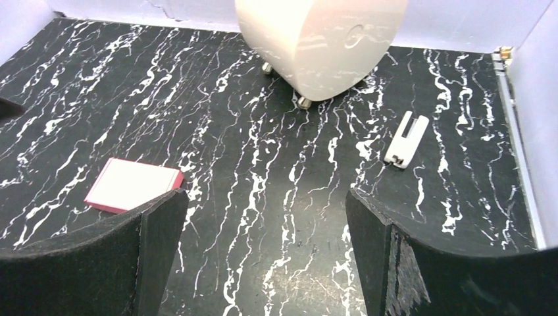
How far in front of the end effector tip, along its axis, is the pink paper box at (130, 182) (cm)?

18.0 cm

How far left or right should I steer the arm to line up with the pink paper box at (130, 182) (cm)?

22.3 cm to the left

